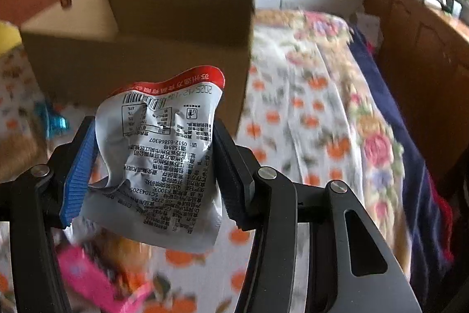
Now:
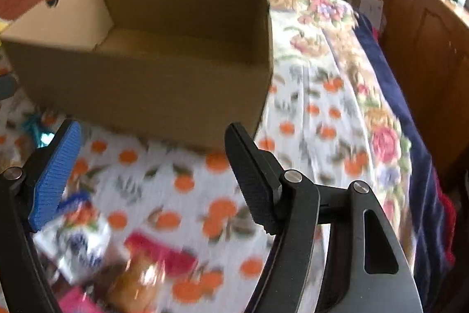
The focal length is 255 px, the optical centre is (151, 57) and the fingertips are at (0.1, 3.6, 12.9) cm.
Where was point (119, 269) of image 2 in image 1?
[116, 232]
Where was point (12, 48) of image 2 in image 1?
[30, 41]
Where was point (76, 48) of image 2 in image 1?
[89, 39]
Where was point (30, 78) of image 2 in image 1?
[44, 69]
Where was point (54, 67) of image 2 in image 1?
[68, 54]
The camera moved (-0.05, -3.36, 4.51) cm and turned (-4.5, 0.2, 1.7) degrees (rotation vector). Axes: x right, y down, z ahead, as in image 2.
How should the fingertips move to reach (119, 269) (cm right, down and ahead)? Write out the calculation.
In image 1: (116, 232)
Lens distortion: too large to triangulate
Estimated depth ≈ 14.9 cm
Right of the camera ≈ -2.6 cm
Down from the camera ≈ 16.9 cm
Offset = (right, down, depth) - fingertips = (-2.6, 16.9, 14.9) - (0.1, 3.6, 12.9) = (-2.7, 13.3, 2.0) cm
Between the fingers? no
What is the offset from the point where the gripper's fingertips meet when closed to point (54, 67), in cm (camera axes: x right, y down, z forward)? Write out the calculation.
In image 1: (68, 54)
Lens distortion: small
With the camera's turn undone = (68, 54) rotated by (4.5, -0.2, -1.7) degrees = (66, 36)
Parallax in y = 36 - 67 = -31 px
Pixels from centre = 36 - 57 = -21 px
Depth = (focal length * move down - pixels from centre * move ahead) / parallax = (255 * (-3.36) - (-21) * 4.51) / (-31) = (-856.8 - (-94.71)) / (-31) = -762.09 / (-31) = 24.6 cm
Right of the camera ≈ -9.9 cm
Down from the camera ≈ 1.1 cm
Offset = (right, down, depth) - fingertips = (-9.9, 1.1, 24.6) - (0.1, 3.6, 12.9) = (-10.0, -2.5, 11.7) cm
Between the fingers? no
